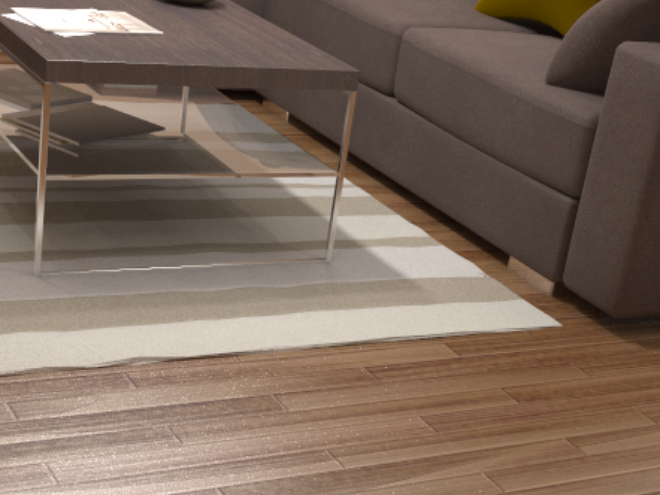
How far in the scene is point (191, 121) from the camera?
157 inches

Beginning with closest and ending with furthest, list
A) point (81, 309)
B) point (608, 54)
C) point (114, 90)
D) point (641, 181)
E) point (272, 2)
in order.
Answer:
point (81, 309), point (641, 181), point (608, 54), point (114, 90), point (272, 2)

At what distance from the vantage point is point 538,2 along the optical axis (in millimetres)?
4608

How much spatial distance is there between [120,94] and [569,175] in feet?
4.63

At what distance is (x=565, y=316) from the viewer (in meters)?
3.68

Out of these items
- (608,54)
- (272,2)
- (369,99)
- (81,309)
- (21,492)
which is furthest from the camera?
(272,2)

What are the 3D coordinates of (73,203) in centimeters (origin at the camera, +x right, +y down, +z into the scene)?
(-75, -13, 394)

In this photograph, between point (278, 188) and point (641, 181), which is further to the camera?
point (278, 188)

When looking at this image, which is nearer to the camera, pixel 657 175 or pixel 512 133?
pixel 657 175

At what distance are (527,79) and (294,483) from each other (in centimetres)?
174

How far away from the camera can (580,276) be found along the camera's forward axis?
12.0 feet

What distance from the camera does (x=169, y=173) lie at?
3.47 metres

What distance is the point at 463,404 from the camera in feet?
10.00

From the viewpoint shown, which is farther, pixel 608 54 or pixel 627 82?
pixel 608 54

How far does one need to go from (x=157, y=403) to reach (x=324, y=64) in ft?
3.88

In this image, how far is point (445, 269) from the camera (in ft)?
12.8

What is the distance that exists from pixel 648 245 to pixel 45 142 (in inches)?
61.7

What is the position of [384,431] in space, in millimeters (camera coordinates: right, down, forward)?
(119, 402, 2863)

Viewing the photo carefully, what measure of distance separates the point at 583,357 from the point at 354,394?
0.73 metres

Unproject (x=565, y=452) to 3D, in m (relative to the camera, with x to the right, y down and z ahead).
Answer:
(0.52, 0.45, 2.89)

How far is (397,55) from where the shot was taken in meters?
4.47

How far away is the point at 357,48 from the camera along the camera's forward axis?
15.2 feet

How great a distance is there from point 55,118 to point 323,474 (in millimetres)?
1535
